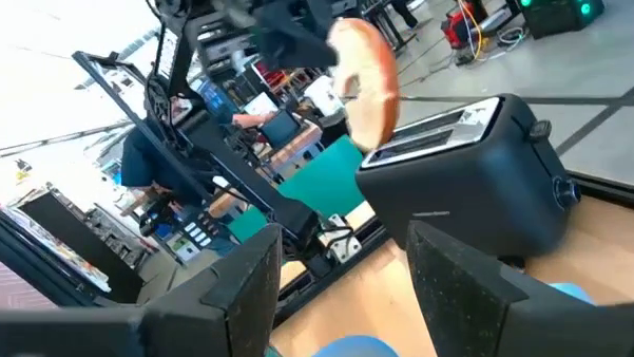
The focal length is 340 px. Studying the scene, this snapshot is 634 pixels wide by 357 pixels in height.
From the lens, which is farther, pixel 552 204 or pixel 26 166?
pixel 26 166

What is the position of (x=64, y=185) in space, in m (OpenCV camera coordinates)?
(-3.142, 0.086, 4.163)

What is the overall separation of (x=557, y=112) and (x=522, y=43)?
157.9 centimetres

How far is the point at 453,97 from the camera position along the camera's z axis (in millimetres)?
3364

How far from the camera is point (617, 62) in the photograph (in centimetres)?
215.5

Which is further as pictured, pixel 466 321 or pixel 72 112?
pixel 72 112

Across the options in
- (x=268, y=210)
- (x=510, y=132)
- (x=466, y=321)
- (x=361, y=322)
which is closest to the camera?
(x=466, y=321)

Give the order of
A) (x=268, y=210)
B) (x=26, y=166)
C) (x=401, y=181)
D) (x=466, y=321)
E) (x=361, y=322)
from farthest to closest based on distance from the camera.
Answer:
(x=26, y=166)
(x=268, y=210)
(x=361, y=322)
(x=401, y=181)
(x=466, y=321)

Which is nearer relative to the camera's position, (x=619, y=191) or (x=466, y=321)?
(x=466, y=321)

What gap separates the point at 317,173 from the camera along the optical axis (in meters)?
1.856

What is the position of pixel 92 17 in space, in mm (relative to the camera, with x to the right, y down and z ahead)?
(-2644, -1892, 3945)

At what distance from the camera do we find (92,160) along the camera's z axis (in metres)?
4.350

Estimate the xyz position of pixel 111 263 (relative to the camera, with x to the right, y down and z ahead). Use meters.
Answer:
(-2.511, 1.038, 4.090)

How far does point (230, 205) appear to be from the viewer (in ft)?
6.803

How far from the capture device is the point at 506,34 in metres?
3.624

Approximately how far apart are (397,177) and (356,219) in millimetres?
341

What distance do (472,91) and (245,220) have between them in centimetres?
246.2

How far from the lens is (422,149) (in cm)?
44.4

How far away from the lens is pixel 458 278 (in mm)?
74

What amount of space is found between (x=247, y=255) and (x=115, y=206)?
513.4 centimetres

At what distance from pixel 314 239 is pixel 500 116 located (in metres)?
0.389

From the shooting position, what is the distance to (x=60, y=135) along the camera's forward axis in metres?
4.136

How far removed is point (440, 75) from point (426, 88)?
222 mm
